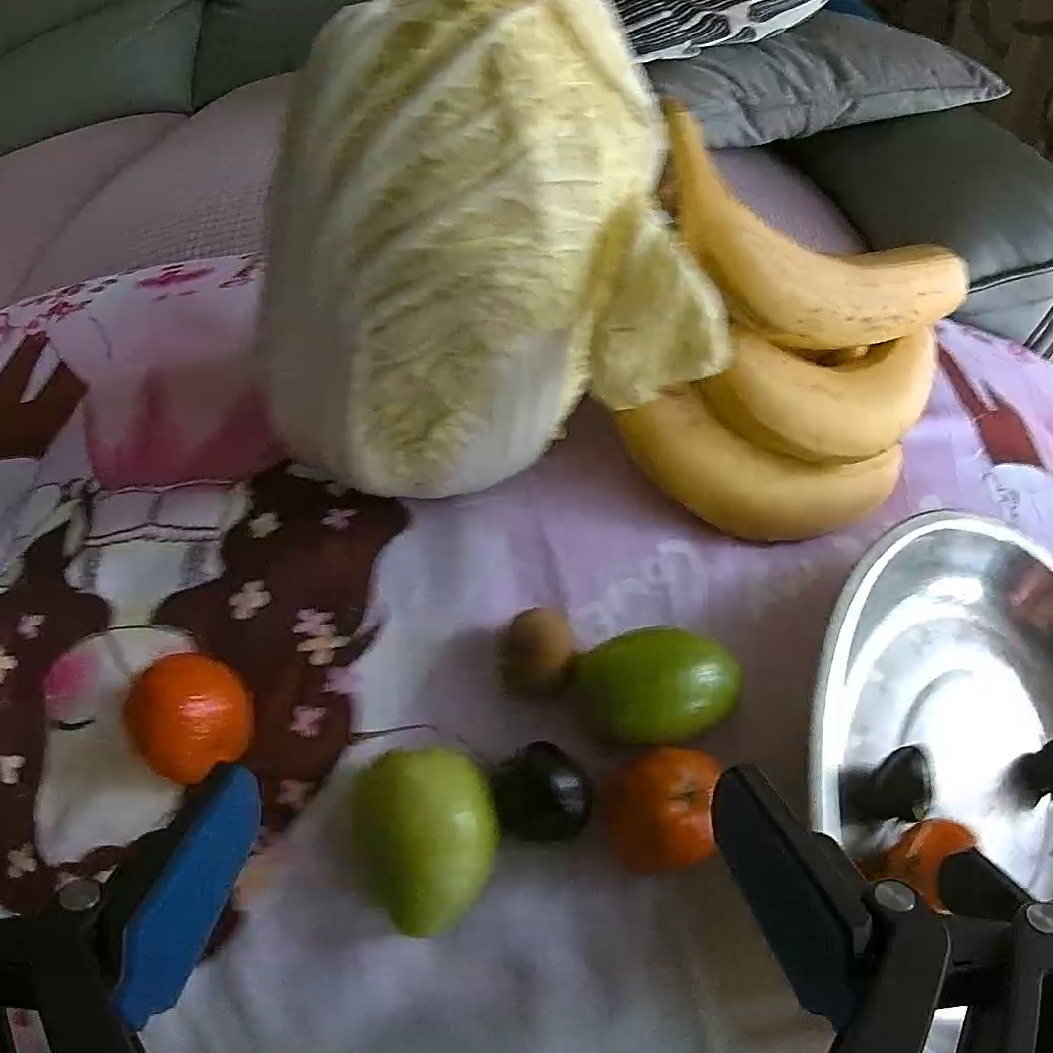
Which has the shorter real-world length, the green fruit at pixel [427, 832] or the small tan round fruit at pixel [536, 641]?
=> small tan round fruit
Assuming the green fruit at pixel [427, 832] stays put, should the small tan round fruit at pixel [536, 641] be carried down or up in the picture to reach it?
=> down
